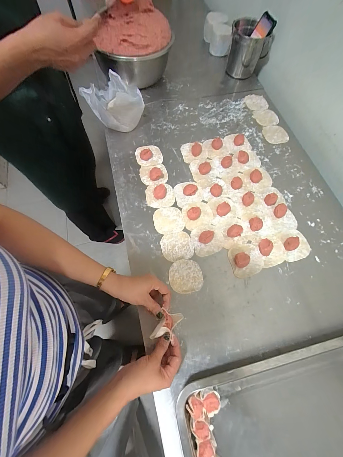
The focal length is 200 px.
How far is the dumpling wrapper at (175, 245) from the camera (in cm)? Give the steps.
Endpoints: (161, 250), (192, 243)
Real size ≈ 7.9 cm
Size in pixels = √((192 - 161)² + (250 - 243)²) = 32 px
Depth = focal length × real size / size in pixels = 200 × 7.9 / 32 = 49.4 cm
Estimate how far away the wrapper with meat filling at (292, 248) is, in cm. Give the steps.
Endpoints: (290, 230), (299, 260)
Real size ≈ 8.0 cm
Size in pixels = √((299 - 290)² + (260 - 230)²) = 31 px
Depth = focal length × real size / size in pixels = 200 × 8.0 / 31 = 51.6 cm
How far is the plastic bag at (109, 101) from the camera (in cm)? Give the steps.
Endpoints: (91, 83), (128, 132)
Real size ≈ 18.9 cm
Size in pixels = √((128 - 91)² + (132 - 83)²) = 61 px
Depth = focal length × real size / size in pixels = 200 × 18.9 / 61 = 62.0 cm
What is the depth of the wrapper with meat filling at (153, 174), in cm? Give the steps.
Endpoints: (139, 174), (168, 174)
Real size ≈ 8.2 cm
Size in pixels = 168 - 139 = 29 px
Depth = focal length × real size / size in pixels = 200 × 8.2 / 29 = 56.6 cm
